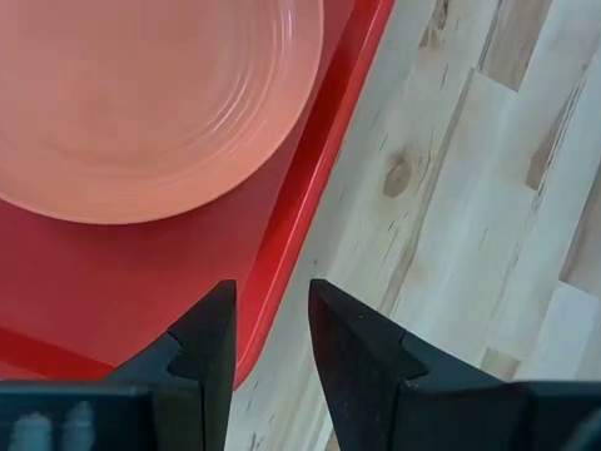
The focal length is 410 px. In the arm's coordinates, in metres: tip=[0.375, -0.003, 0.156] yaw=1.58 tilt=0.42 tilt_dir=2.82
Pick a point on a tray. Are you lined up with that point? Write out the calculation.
Tray: at (16, 293)
Where the gripper would land: (222, 269)
Error right in the image ≈ -0.129 m
Error up in the image ≈ -0.014 m
Image right, in the arm's axes = (cos(yaw), sin(yaw)) = (cos(1.58), sin(1.58)) = (-0.009, 1.000)
Image up, in the arm's axes = (-sin(yaw), cos(yaw)) = (-1.000, -0.009)
Move = error right * image right + error up * image up = -0.129 * (-0.009, 1.000) + (-0.014) * (-1.000, -0.009) = (0.015, -0.129) m
Target = tip + move = (0.375, -0.003) + (0.015, -0.129) = (0.390, -0.132) m
Distance to move = sqrt(0.015^2 + (-0.129)^2) = 0.130 m
Lined up (within 0.02 m)? 0.130 >= 0.02, so no
